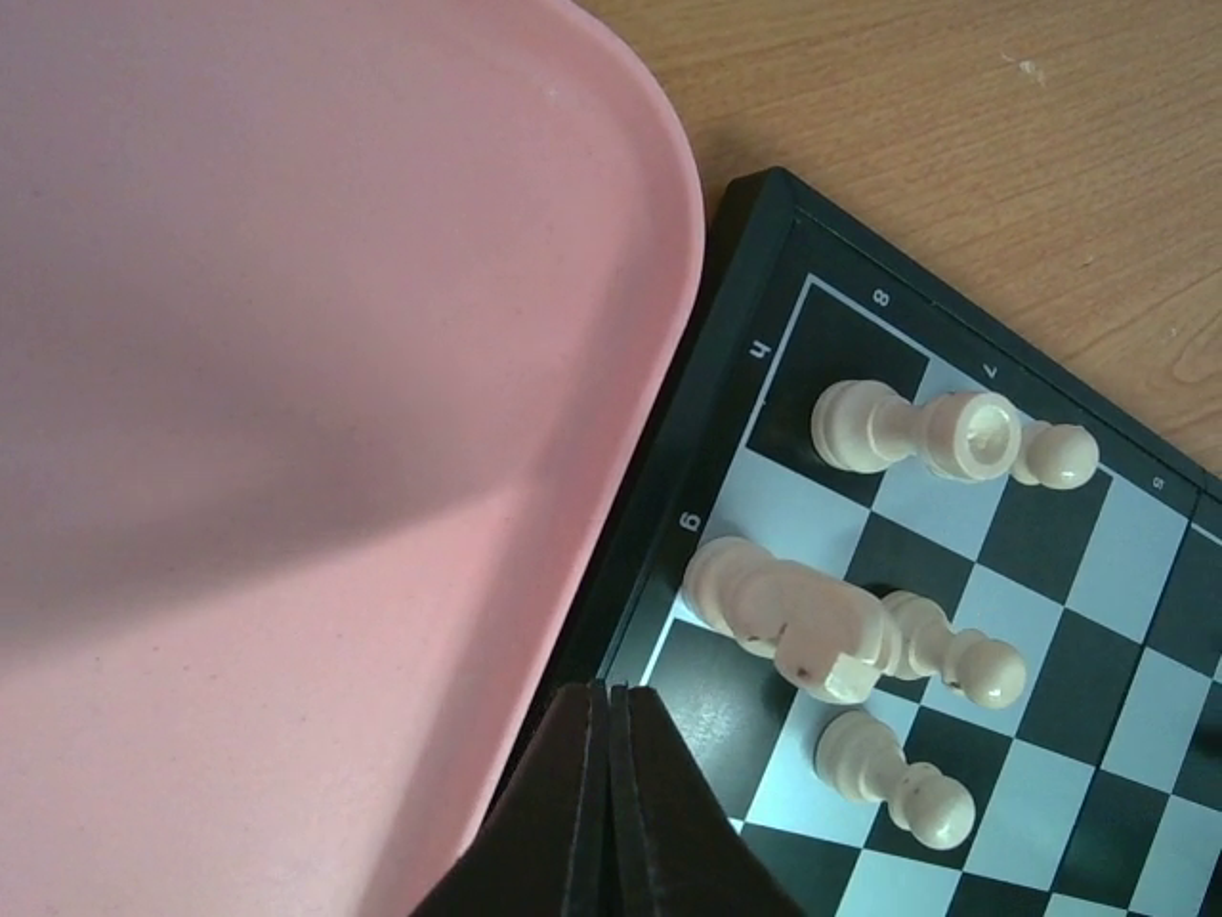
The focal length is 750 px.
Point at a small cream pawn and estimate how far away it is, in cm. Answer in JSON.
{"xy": [1058, 457], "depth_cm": 12.3}
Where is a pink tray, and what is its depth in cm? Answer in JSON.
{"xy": [350, 266], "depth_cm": 11.5}
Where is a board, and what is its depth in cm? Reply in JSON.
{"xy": [1093, 778], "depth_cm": 17.8}
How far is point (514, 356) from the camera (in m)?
0.126
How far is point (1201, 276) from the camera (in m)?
0.197
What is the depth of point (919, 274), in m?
0.141
